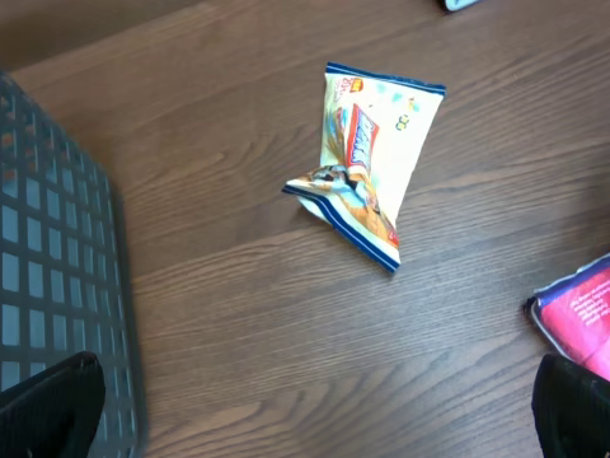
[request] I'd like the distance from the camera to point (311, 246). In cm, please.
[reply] 44.0 centimetres
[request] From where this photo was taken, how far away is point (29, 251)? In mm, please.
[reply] 302 millimetres
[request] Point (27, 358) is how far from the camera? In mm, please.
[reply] 269 millimetres
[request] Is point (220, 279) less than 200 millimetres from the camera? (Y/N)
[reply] N
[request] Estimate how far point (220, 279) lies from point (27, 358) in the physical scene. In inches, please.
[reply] 8.0 inches
